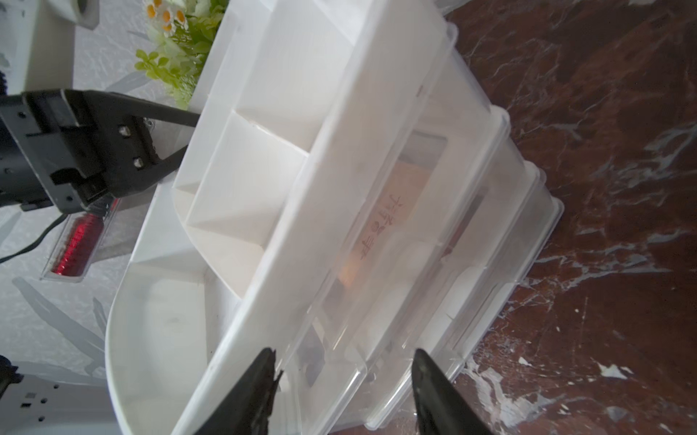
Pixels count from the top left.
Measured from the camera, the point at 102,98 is 16.1 cm away.
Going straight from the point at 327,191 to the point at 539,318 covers 22.2 cm.
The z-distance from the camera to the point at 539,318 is 20.3 cm.
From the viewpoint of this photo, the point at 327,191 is 8.7 cm away.
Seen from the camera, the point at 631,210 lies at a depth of 18.2 cm.
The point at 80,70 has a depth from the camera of 52.5 cm.
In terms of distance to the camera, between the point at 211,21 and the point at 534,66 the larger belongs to the point at 211,21.
